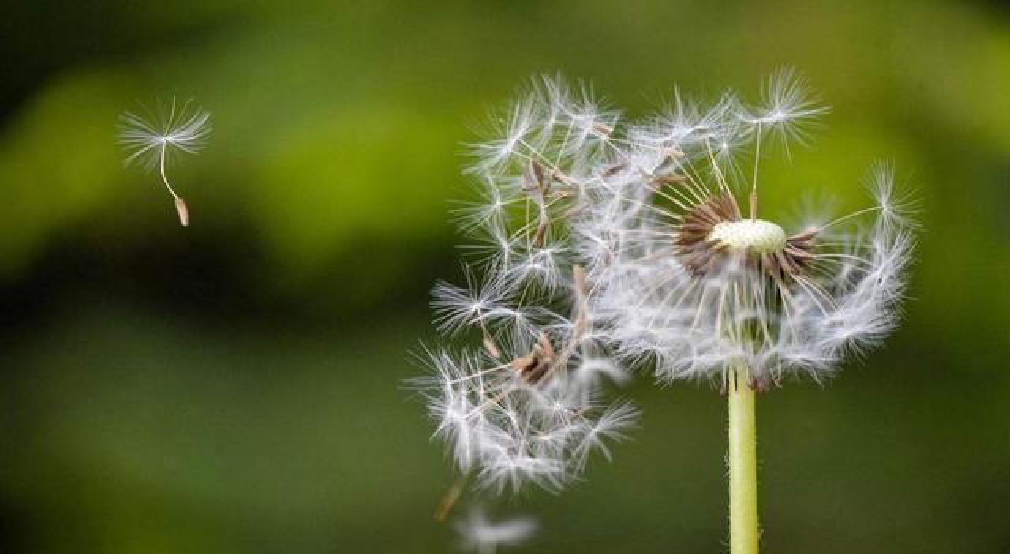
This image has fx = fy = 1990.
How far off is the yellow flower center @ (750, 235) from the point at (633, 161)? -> 4cm
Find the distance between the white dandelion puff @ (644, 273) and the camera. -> 25cm
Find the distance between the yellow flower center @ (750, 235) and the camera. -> 22cm
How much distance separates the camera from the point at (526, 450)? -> 25cm
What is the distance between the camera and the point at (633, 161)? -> 26cm
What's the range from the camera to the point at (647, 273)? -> 25cm
